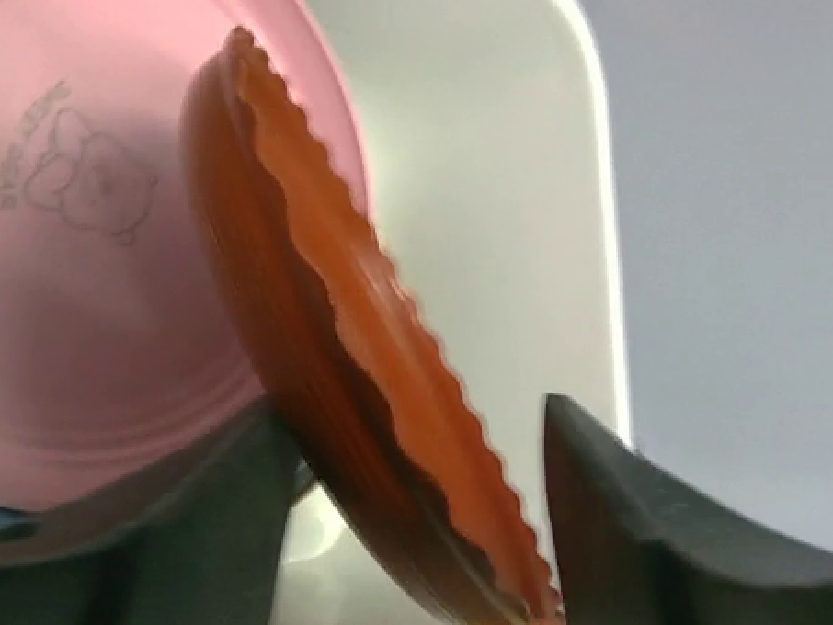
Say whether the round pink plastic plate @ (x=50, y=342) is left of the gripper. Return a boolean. true
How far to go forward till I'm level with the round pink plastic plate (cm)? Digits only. 4.2
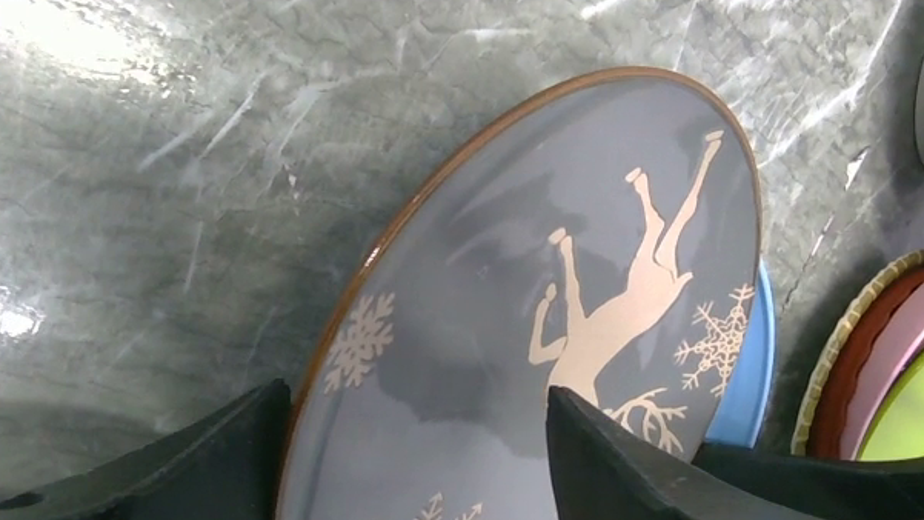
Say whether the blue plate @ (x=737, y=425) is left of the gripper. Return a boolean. false
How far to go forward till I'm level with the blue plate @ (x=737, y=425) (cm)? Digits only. 5.9
